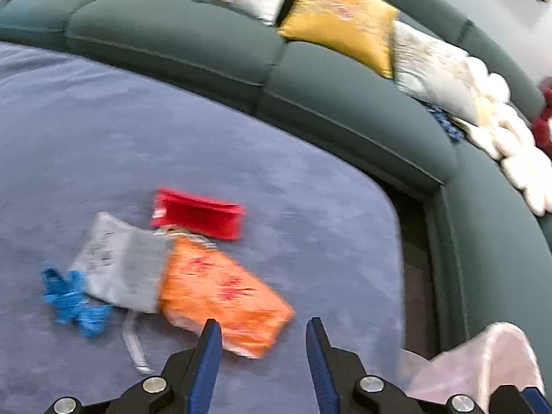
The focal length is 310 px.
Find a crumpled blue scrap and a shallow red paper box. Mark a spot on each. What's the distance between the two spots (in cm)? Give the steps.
Crumpled blue scrap: pixel (74, 296), depth ≈ 21.2 cm
Shallow red paper box: pixel (201, 219), depth ≈ 31.7 cm
Difference in the image plane ≈ 11.1 cm
Depth difference = 31.7 - 21.2 = 10.5 cm
Distance = sqrt(difference in the image plane^2 + depth difference^2) = sqrt(11.1^2 + 10.5^2) = 15.3 cm
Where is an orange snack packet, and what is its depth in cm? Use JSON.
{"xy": [224, 299], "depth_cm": 25.4}
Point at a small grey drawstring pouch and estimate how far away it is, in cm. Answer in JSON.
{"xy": [121, 266], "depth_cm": 25.7}
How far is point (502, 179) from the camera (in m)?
0.970
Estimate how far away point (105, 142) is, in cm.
33.1
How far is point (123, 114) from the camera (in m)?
0.367
